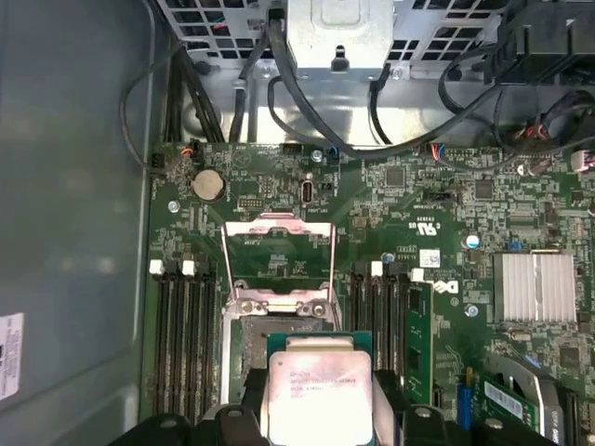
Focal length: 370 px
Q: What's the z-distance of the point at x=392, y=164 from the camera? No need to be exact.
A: approximately 10 inches
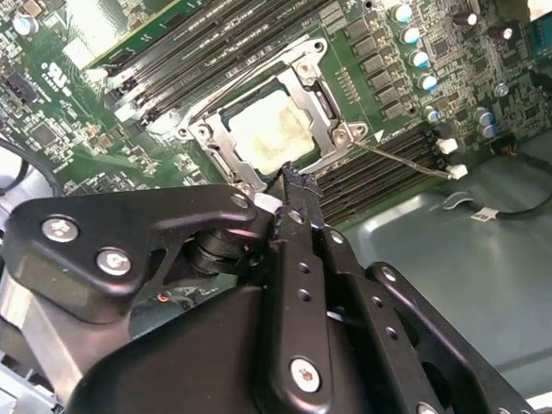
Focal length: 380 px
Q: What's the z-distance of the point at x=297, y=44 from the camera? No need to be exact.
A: approximately 8 inches
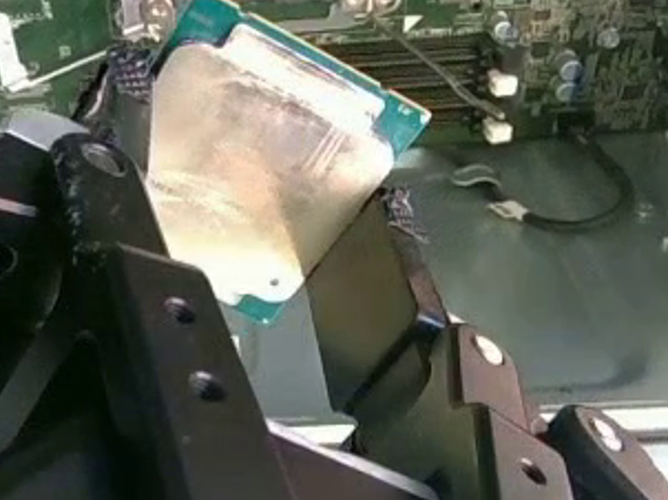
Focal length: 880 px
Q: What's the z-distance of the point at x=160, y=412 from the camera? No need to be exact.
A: approximately 3 inches
